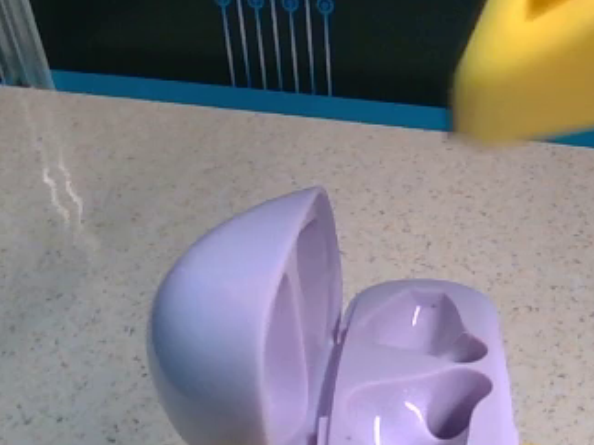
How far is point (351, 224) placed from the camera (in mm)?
553

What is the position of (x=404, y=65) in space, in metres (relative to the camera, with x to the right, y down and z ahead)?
(0.109, -0.159, 0.717)

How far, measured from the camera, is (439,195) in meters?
0.58

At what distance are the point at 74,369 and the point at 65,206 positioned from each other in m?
0.20

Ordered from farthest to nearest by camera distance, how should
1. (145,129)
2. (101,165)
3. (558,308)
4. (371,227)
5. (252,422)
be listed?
1. (145,129)
2. (101,165)
3. (371,227)
4. (558,308)
5. (252,422)

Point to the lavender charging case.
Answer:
(418, 436)

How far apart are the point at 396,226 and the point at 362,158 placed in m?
0.11

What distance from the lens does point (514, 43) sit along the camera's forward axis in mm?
67

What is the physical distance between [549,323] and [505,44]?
407mm

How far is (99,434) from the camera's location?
1.345 ft

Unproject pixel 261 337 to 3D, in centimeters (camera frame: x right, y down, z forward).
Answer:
(-0.3, 1.0, 6.4)

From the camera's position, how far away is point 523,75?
0.230 feet

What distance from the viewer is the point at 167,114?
29.15 inches

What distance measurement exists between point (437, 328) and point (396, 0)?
2.104 ft

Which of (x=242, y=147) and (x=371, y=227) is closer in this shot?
(x=371, y=227)

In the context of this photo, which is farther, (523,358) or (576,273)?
(576,273)

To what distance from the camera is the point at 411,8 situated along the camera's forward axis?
2.234ft

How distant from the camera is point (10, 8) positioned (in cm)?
82.4
